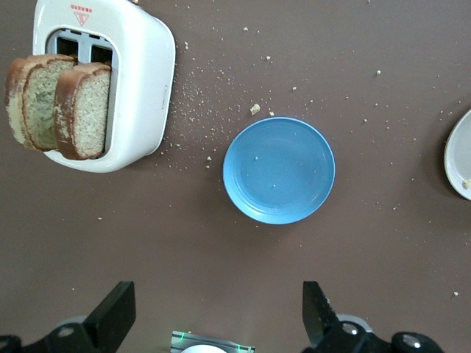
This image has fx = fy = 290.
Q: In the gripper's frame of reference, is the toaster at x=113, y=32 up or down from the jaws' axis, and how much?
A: The up/down move of the end effector in its own frame that lines it up with the toaster at x=113, y=32 is 0.216 meters up.
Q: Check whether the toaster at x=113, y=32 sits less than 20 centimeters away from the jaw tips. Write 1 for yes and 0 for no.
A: 0
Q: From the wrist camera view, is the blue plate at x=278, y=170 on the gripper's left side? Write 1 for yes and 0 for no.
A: 0
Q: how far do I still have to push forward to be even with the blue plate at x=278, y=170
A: 0.364 meters ahead.
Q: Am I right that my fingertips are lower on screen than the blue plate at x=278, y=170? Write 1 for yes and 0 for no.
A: 1.
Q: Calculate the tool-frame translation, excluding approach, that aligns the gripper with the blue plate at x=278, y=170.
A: Move 0.084 meters to the right and 0.046 meters up.
